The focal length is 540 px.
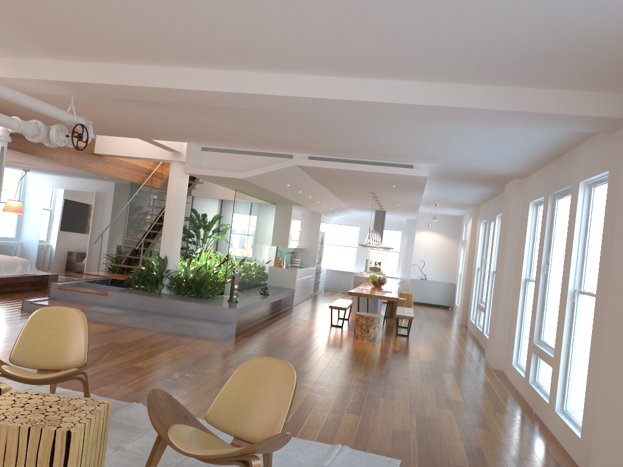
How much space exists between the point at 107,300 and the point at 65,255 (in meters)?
5.02

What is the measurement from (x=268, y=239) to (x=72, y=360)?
805 cm

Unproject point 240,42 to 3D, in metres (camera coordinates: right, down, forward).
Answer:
(-0.48, -1.30, 3.68)

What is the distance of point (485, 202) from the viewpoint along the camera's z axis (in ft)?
36.9

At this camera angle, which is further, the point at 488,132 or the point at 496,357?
the point at 496,357

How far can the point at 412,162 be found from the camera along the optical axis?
7238 millimetres

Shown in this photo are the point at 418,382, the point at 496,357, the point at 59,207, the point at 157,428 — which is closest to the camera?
the point at 157,428

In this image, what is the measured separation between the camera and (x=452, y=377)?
6769 millimetres

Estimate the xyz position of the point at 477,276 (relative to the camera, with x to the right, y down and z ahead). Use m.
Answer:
(3.59, 0.94, 11.63)

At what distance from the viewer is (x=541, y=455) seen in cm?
435

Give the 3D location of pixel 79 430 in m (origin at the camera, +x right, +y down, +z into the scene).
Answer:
(-1.08, 0.92, 2.52)

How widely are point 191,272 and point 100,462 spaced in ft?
21.0

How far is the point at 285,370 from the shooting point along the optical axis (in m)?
3.36

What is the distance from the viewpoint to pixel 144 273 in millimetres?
9135

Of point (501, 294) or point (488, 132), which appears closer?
point (488, 132)

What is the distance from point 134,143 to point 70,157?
102 cm

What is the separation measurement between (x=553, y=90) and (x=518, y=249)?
3912mm

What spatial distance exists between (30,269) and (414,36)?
372 inches

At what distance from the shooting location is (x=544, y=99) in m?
3.92

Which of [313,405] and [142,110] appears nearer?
[313,405]

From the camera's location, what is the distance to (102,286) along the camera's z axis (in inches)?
356

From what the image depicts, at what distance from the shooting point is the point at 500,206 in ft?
30.6

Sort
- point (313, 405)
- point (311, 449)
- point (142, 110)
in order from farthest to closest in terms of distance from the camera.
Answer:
point (142, 110) > point (313, 405) > point (311, 449)
